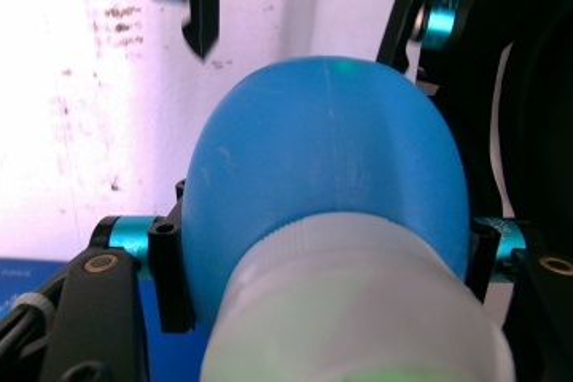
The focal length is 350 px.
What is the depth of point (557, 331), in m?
0.066
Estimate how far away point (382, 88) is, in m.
0.090
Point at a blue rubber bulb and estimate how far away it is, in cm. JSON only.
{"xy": [327, 139], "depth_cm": 8.3}
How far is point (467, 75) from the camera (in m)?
0.406
